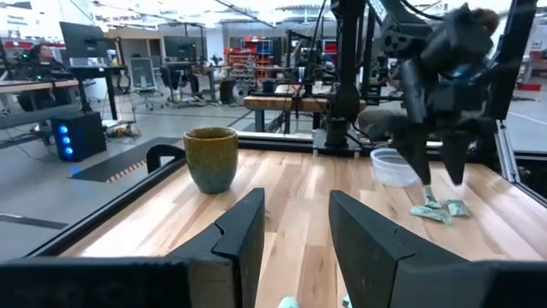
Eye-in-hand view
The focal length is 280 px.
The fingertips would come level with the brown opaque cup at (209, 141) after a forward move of 0.37m.
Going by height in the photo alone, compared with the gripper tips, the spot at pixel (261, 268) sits lower.
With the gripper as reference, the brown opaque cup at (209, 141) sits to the left.
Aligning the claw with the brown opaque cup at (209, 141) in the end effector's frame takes 0.13m to the left and 0.09m down.
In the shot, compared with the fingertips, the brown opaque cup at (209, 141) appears higher.
